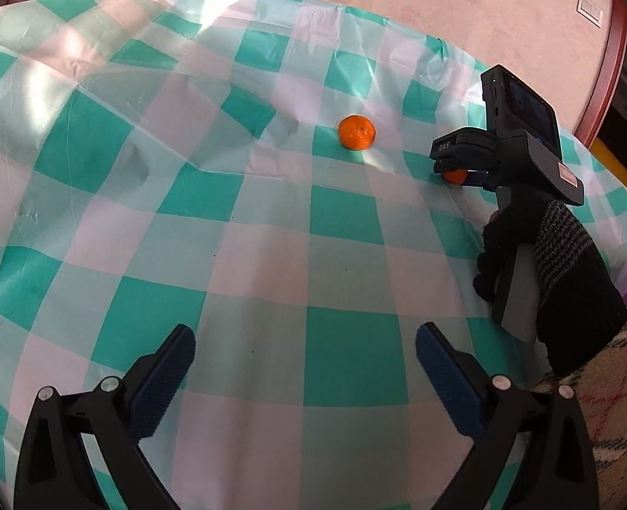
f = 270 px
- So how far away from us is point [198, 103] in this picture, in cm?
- Depth: 17.2 cm.
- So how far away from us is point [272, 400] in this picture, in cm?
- Depth: 11.0 cm.
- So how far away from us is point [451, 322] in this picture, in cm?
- Depth: 15.8 cm.
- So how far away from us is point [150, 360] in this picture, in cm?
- Depth: 7.6 cm.
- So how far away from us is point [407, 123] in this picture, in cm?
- Depth: 30.8 cm.
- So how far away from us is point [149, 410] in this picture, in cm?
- Depth: 6.2 cm.
